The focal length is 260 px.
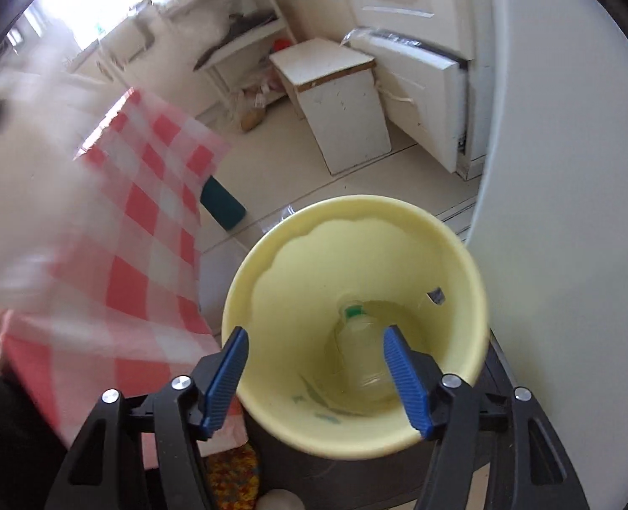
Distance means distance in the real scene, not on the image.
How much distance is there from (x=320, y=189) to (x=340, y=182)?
5.2 cm

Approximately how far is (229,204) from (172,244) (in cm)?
31.7

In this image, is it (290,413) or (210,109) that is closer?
(290,413)

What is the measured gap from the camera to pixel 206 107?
1.000 m

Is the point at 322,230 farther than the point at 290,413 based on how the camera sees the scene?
Yes

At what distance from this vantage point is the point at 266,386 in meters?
0.208

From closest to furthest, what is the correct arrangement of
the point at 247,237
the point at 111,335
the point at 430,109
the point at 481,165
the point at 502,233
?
the point at 111,335
the point at 502,233
the point at 430,109
the point at 481,165
the point at 247,237

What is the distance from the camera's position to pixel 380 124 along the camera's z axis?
53.4 cm

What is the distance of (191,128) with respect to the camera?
42.6 centimetres

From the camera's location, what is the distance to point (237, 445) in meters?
0.194

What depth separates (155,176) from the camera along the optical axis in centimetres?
31.4

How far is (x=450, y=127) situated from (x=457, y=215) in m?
0.194

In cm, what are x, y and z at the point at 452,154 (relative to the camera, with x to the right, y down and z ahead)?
(24.3, -18.2, 38.6)

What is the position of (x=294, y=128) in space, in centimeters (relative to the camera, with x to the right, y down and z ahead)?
(-6.5, -42.3, 78.6)

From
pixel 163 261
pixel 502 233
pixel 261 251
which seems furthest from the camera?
pixel 163 261

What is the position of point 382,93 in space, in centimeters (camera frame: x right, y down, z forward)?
(14.4, -34.9, 46.2)

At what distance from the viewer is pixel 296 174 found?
0.666 metres

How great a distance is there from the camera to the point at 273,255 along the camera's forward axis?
0.254 meters

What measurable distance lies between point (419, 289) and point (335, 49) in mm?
573

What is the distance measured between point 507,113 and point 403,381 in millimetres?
164

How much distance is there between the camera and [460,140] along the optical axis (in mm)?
360

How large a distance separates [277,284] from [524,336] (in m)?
0.270

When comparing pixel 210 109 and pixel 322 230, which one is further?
pixel 210 109
